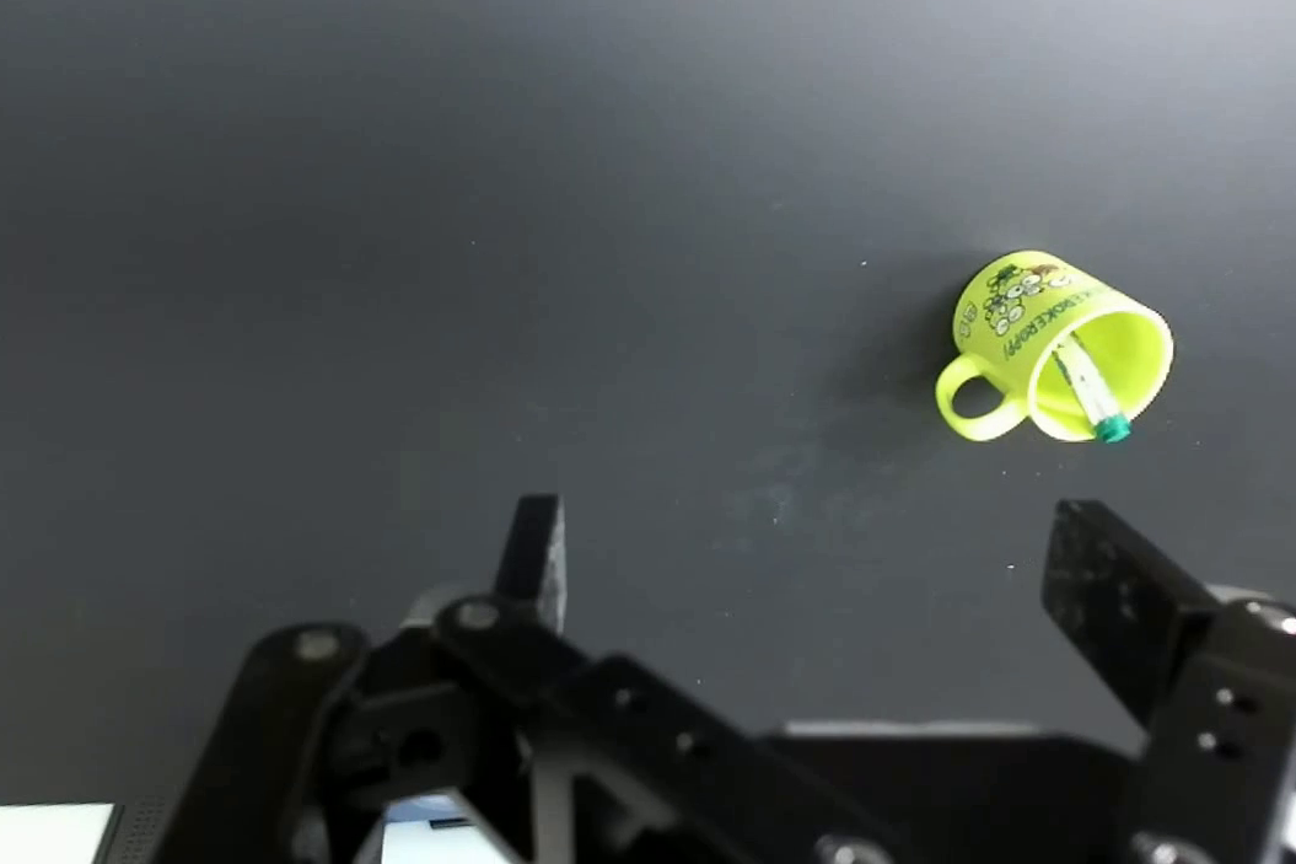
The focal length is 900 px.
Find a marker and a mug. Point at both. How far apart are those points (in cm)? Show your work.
Marker: at (1095, 388), depth ≈ 52.6 cm
Mug: at (1011, 304), depth ≈ 54.1 cm
Difference in the image plane ≈ 6.7 cm
Depth difference = 54.1 - 52.6 = 1.5 cm
Straight-line distance = √(difference in the image plane² + depth difference²) = √(6.7² + 1.5²) = 6.9 cm
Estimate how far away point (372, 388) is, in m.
0.541
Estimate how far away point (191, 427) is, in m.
0.533
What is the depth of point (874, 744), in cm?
9.3
